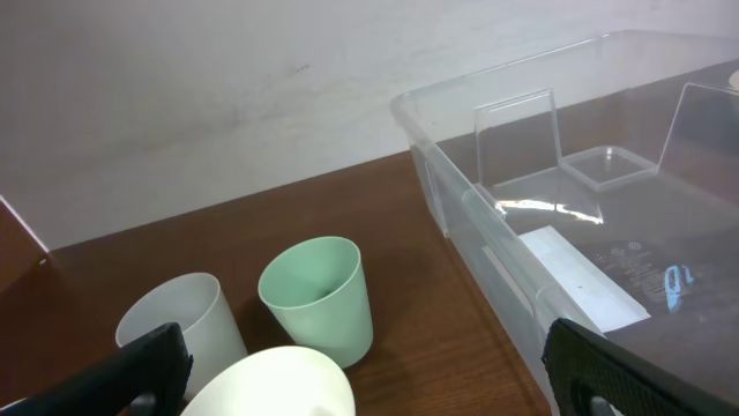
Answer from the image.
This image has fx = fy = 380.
Give the range difference of the point at 268,194 relative to the point at 382,378.
By about 34.0cm.

How far back from the lens is the point at 646,185?
Its depth is about 38.6cm.

If you stretched a string from the point at 268,194 straight to the point at 283,238, how long would it be?
I get 15.4cm.

Estimate the distance from the camera to the point at 283,238.
Close to 49.2cm.

How far into the scene is the point at 651,386, counting from the camera?
Estimated at 6.2cm.

Estimate the camera's range to the point at 480,128.
I'd say 42.9cm.

Report the point-to-point distance between the point at 480,128 and the point at 646,185.
They're about 17.9cm apart.

How far does the camera sit from the point at 700,52?
It's about 31.1cm away.

